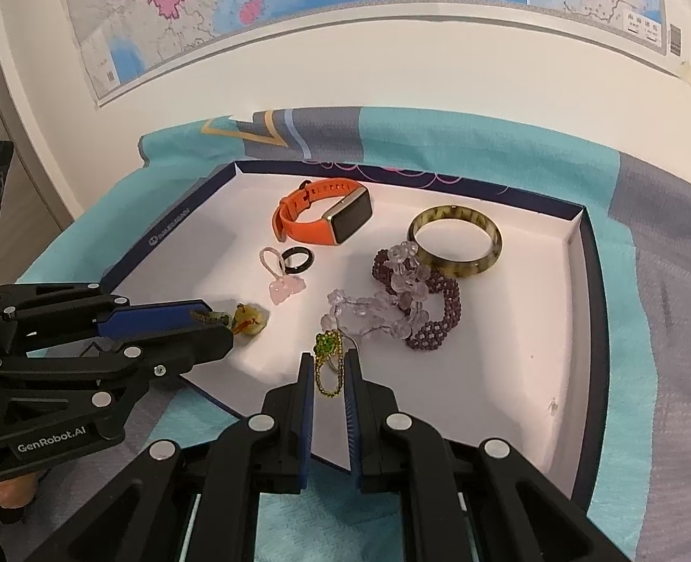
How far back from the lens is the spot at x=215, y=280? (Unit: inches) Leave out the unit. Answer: 8.1
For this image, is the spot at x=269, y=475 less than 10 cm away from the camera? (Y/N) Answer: Y.
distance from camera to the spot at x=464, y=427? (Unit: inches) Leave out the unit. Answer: 4.8
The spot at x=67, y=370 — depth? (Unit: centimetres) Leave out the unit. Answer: 7.5
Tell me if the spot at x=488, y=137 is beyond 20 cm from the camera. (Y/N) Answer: Y.
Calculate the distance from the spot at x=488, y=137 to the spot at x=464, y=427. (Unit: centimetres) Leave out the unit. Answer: 23.5
